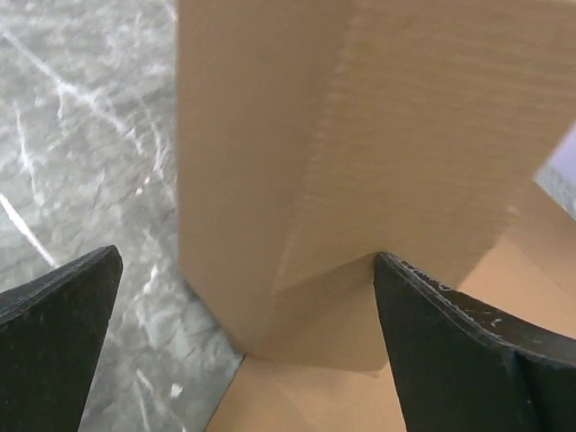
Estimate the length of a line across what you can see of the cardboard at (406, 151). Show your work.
Physical size ≈ 12.9 cm
Opposite edges: (179, 151), (550, 151)
Size in pixels = 550 - 179 = 371 px
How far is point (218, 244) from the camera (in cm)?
19.9
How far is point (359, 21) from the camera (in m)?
0.10
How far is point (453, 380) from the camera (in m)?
0.09
